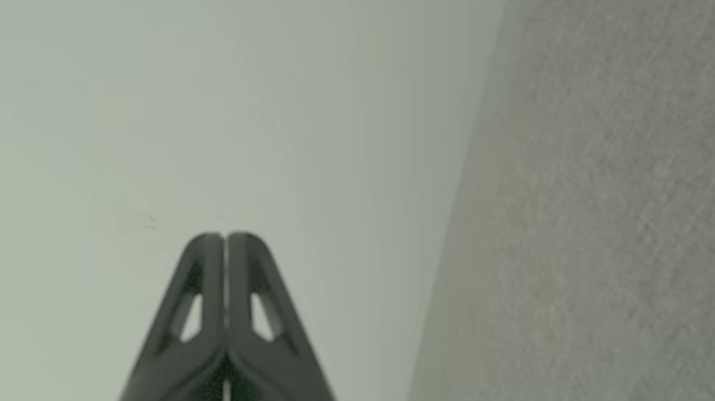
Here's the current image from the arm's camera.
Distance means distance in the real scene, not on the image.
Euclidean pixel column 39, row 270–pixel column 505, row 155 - 0.565 m
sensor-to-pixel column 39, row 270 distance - 0.695 m
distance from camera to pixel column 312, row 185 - 0.699 m
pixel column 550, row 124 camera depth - 0.284 m
